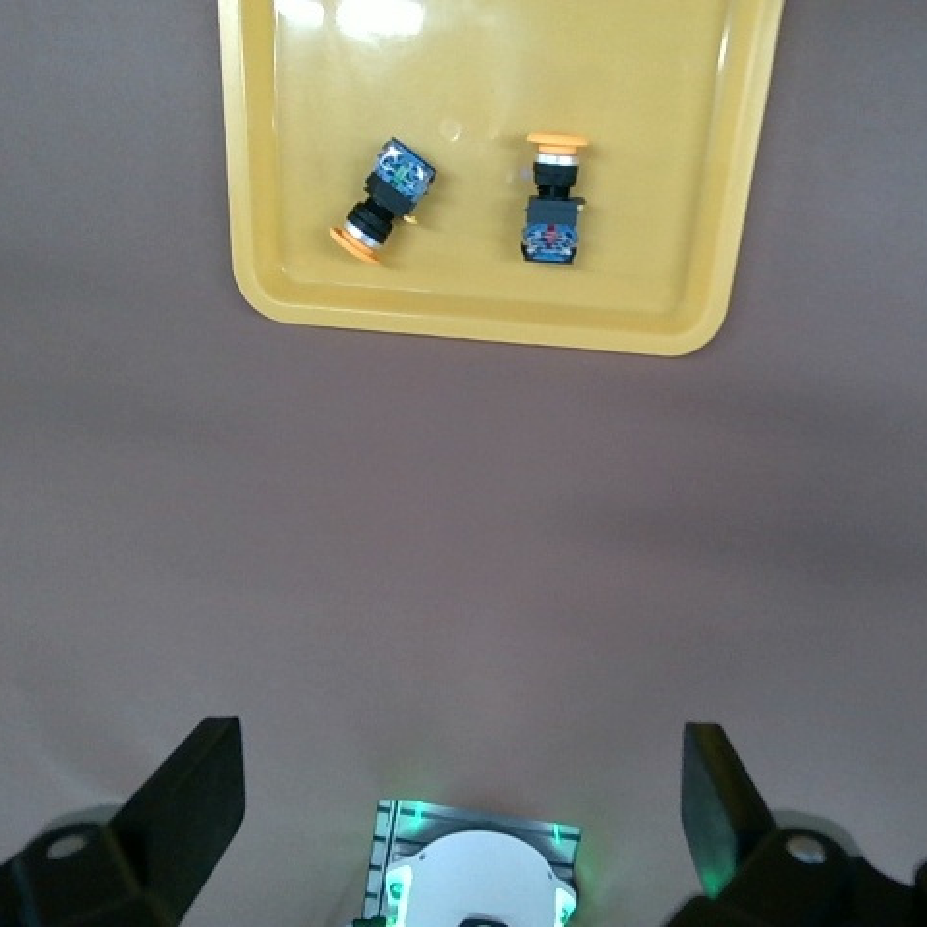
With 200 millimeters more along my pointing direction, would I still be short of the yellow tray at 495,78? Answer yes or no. yes
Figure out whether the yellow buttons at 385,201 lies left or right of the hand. left
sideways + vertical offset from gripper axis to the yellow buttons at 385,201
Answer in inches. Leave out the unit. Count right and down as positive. (-2.9, -7.6)
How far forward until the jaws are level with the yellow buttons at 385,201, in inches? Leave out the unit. 13.5
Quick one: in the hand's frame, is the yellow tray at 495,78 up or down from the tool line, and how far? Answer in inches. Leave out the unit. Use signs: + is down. -10.7
